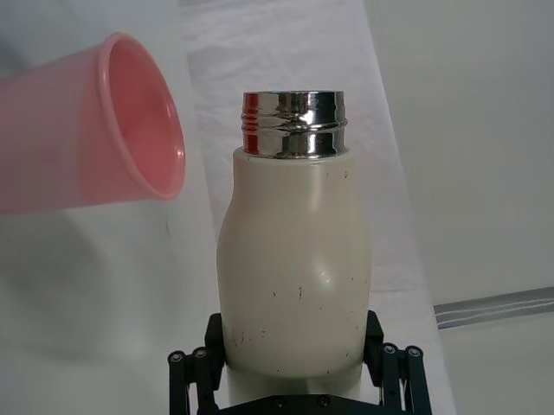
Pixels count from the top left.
### Give me the depth of the pink cup seen at (96, 130). [m] Digits only.
0.111

### Distance from the pink cup seen at (96, 130) to the thermos seen at (294, 269)? [m] Digits only.
0.080

### What's the distance to the thermos seen at (294, 269) from the camera position? [m] Digits only.
0.118

### the spot at pixel (349, 45) further from lens than the spot at pixel (357, 347)
Yes

